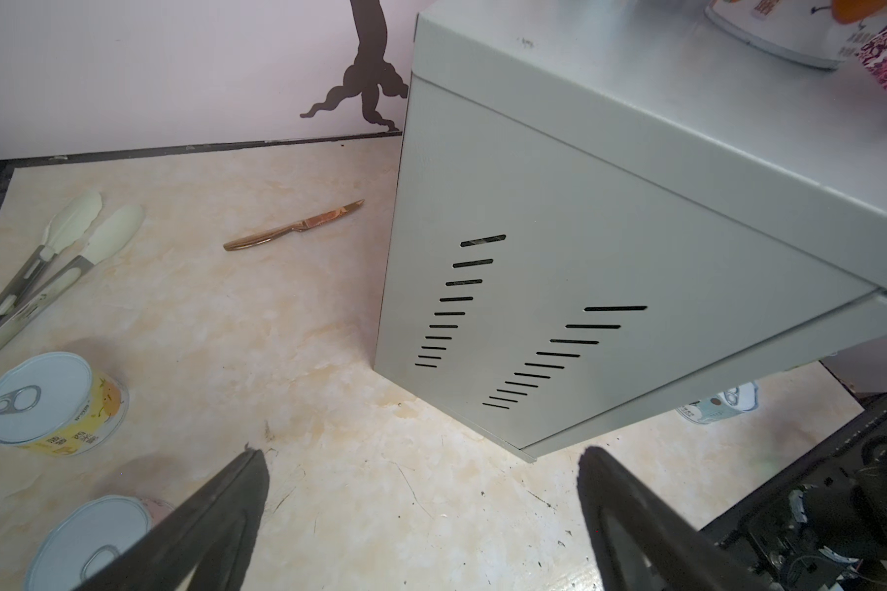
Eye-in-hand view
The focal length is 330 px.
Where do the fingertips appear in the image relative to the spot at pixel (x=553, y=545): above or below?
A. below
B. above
B. above
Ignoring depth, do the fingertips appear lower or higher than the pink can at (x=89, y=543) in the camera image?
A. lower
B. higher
B. higher
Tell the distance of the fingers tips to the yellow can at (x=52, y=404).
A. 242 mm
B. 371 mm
B. 371 mm
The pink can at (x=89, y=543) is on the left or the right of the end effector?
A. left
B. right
A. left
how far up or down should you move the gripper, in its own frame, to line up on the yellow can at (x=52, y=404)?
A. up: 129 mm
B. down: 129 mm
B. down: 129 mm
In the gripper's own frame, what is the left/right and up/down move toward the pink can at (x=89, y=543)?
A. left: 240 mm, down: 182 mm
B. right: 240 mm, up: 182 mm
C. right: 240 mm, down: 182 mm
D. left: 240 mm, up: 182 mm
A. left: 240 mm, down: 182 mm
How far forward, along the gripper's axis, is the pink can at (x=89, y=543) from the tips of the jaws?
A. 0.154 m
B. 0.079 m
B. 0.079 m
